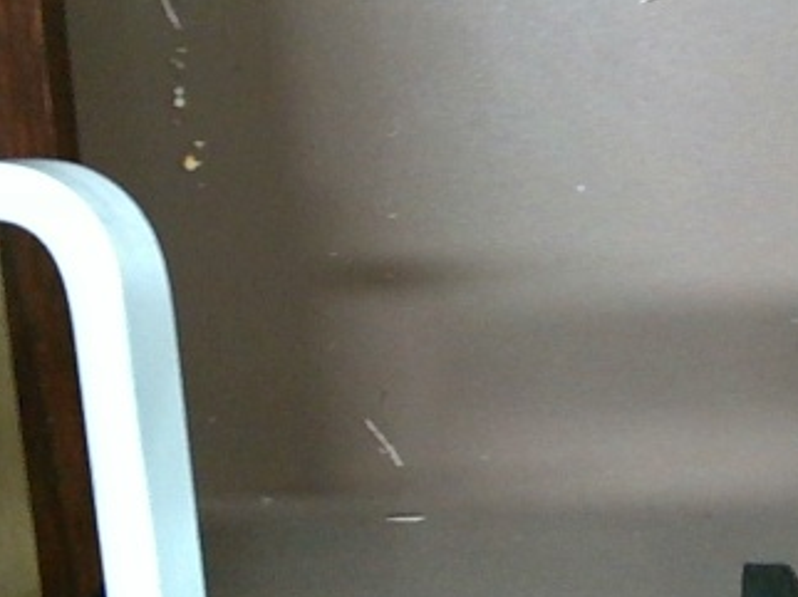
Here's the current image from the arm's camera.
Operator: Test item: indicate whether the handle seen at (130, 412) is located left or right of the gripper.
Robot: left
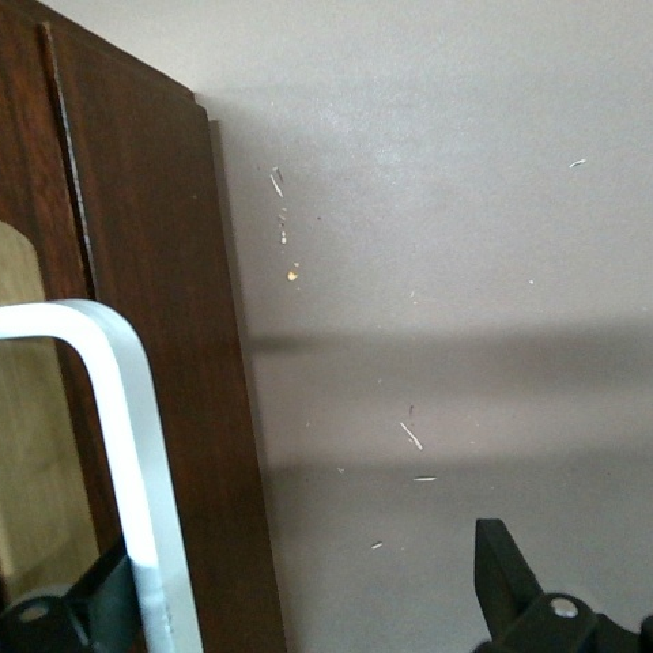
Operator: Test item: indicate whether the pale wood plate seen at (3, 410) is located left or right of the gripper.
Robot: left
